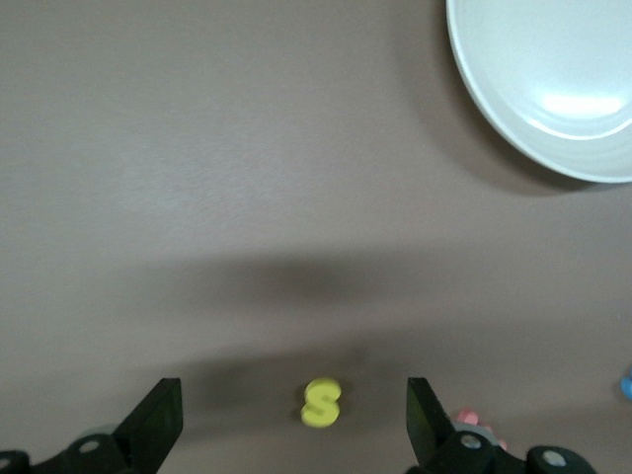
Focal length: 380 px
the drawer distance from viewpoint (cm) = No drawer visible
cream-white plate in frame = Yes
